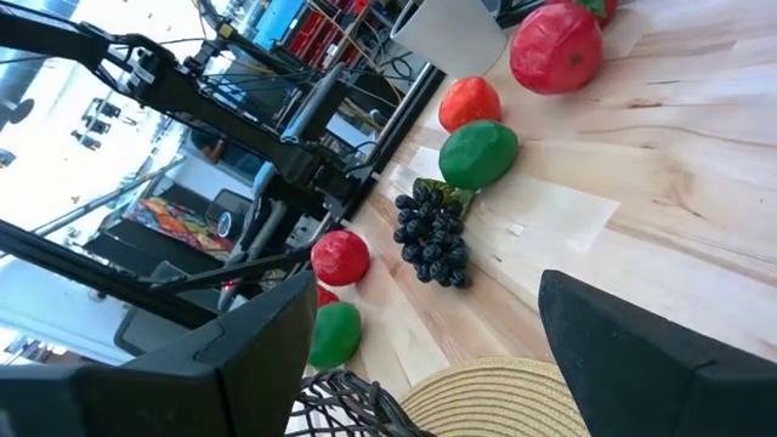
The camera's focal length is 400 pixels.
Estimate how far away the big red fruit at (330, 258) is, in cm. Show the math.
True size ≈ 8.1 cm
Edges: (311, 258), (368, 258)
Size in pixels = 368 - 311 = 57 px
Distance from the camera = focal length × true size / size in pixels = 400 × 8.1 / 57 = 56.8 cm
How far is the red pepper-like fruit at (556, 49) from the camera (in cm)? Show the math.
True size ≈ 8.0 cm
Edges: (510, 49), (602, 49)
Size in pixels = 602 - 510 = 92 px
Distance from the camera = focal length × true size / size in pixels = 400 × 8.0 / 92 = 34.8 cm
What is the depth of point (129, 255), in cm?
340.1
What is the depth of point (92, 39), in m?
0.515
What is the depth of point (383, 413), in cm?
18.9
